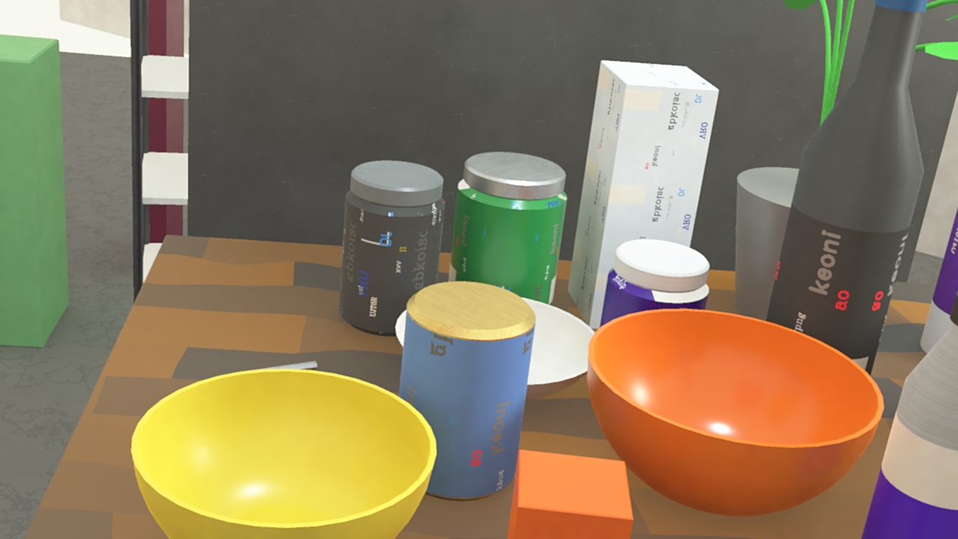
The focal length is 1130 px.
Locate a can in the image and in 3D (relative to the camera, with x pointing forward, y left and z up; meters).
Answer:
(468,382), at (0.622, 0.006, -0.062)

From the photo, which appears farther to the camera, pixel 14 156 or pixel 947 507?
pixel 14 156

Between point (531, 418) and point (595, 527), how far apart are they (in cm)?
20.5

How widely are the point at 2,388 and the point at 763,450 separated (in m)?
2.033

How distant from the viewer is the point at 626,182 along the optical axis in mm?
851

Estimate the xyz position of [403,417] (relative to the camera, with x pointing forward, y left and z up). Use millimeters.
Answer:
(624, 42, -81)

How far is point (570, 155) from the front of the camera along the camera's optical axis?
1202 millimetres

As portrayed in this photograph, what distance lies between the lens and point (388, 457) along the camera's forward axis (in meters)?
0.628

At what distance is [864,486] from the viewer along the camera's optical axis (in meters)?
0.717

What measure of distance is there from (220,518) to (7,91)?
1.977 m

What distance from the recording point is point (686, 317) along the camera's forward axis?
75.6 cm

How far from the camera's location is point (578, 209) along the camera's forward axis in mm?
1226

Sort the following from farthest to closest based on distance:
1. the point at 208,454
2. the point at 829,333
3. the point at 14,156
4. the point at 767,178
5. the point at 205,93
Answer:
1. the point at 14,156
2. the point at 205,93
3. the point at 767,178
4. the point at 829,333
5. the point at 208,454

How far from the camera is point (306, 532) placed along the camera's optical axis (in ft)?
1.681

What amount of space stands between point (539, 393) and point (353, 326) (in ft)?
0.576

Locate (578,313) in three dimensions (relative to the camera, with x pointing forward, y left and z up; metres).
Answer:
(0.923, -0.081, -0.036)

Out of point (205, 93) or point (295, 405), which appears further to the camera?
point (205, 93)

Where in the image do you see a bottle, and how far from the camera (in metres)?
(855, 198), 0.708 metres

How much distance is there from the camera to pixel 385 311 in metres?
0.832
